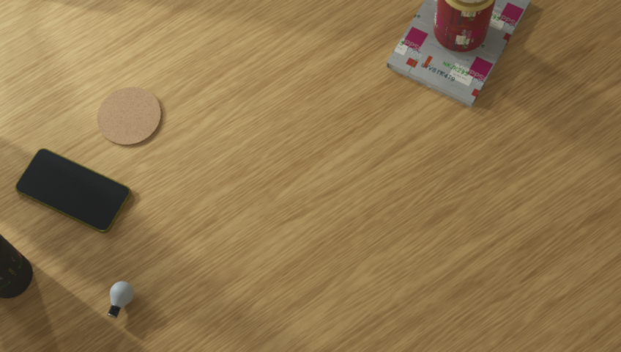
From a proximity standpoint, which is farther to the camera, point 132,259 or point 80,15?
point 80,15

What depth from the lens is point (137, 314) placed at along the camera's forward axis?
1150mm

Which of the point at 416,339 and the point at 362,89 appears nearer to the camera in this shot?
the point at 416,339

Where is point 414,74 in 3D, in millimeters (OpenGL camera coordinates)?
(141, 138, -1251)

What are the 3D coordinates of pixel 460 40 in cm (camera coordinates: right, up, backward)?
(20.2, 18.1, -122.8)

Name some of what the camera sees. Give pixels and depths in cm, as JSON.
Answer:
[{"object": "coaster", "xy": [129, 116], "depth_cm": 125.3}, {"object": "phone", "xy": [73, 190], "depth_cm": 120.9}, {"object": "bulb", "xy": [119, 297], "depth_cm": 113.2}]

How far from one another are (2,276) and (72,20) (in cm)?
41.0

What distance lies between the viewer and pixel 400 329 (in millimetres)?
1130

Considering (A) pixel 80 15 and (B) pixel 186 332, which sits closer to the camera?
(B) pixel 186 332

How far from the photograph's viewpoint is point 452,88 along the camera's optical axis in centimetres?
124.1

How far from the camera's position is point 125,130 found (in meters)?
1.244

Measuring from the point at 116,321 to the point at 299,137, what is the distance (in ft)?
1.110

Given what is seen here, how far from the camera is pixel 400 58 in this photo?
49.65 inches

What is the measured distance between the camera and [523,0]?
4.231ft

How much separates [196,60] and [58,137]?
21.7cm

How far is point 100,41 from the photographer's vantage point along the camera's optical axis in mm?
1305

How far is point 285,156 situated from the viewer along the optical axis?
1.225 m

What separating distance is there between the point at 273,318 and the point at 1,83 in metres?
0.514
